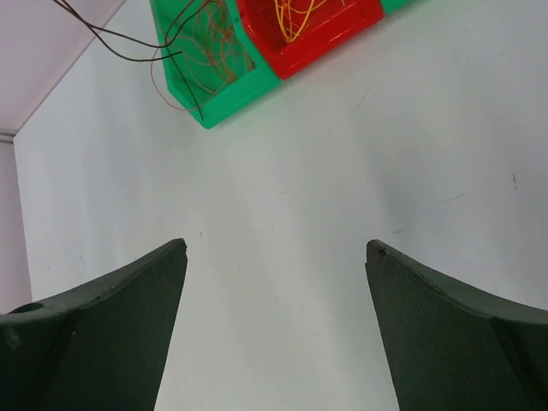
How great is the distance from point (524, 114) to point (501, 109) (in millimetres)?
17

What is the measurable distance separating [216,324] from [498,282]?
0.335m

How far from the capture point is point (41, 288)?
74.6cm

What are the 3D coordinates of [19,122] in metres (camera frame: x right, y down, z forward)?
(-0.660, -0.217, 0.845)

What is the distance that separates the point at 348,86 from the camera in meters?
0.354

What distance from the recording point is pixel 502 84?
0.915ft

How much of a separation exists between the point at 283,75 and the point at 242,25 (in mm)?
65

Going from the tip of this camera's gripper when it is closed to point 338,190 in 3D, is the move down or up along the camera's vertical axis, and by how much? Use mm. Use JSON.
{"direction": "up", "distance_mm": 35}

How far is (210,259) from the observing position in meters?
0.461

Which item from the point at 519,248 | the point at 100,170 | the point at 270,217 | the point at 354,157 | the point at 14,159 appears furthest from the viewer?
the point at 14,159

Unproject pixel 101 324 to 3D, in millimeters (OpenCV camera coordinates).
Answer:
(-41, 28, 78)

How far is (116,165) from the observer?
0.593m

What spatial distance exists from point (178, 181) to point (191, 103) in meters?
0.138

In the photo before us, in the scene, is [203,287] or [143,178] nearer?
[203,287]

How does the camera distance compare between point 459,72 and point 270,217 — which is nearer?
point 459,72

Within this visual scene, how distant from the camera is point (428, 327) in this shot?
0.287 feet

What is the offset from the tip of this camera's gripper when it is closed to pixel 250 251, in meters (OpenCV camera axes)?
(-0.033, 0.038, 0.273)

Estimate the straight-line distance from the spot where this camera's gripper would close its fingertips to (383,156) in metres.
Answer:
0.222

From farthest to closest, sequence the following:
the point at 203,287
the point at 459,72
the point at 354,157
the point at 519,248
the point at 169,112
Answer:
the point at 169,112 → the point at 203,287 → the point at 354,157 → the point at 459,72 → the point at 519,248

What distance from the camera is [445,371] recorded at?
3.09 inches

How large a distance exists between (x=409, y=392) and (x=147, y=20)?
64.0cm

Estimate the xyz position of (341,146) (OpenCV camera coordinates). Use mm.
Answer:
(68, -65, 358)

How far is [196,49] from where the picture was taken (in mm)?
441

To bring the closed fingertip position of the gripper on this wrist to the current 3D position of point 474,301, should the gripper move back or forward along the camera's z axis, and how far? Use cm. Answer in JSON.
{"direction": "back", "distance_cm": 7.1}

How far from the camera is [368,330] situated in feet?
1.106

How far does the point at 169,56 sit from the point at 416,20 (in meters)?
0.279

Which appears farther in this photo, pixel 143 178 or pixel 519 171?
pixel 143 178
